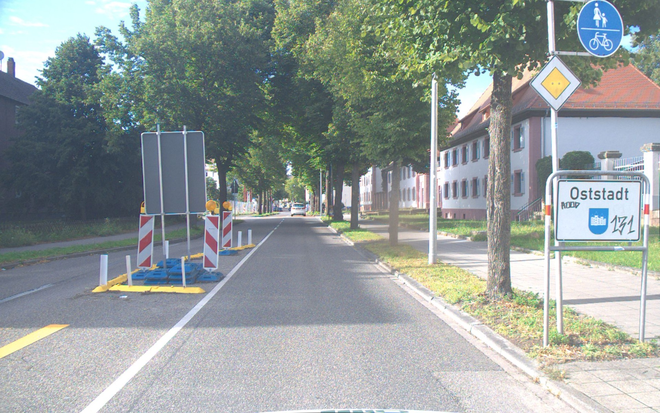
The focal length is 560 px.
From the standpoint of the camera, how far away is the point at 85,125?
36.7m

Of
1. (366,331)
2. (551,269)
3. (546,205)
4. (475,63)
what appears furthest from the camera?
(551,269)

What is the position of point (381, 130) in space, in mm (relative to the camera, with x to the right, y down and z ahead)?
(1468, -2174, 17548)

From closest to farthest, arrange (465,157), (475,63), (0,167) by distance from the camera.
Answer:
1. (475,63)
2. (0,167)
3. (465,157)

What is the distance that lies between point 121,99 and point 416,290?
20.7 m

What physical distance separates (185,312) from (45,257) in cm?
923

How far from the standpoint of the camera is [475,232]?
70.1ft

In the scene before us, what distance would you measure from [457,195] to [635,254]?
41.6 meters

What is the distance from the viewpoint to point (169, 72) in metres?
25.0

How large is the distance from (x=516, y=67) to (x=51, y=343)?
6.49 meters

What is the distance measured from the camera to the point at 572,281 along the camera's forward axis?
9.94m

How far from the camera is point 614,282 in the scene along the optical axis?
375 inches

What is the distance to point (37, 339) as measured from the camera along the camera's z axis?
621 cm

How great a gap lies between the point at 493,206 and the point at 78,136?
110ft

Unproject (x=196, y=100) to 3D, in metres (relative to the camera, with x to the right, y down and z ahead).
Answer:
(-6.89, -4.85, 27.49)

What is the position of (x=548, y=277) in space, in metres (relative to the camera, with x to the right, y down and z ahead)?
(4.00, 1.34, 10.42)

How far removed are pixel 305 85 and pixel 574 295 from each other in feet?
93.9

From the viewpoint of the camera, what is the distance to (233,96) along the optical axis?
29069 mm

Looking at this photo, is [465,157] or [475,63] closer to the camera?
[475,63]

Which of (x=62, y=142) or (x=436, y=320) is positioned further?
(x=62, y=142)

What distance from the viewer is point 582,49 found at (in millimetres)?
5253

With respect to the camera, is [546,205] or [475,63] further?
[475,63]

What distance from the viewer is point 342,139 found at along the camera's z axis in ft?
92.5
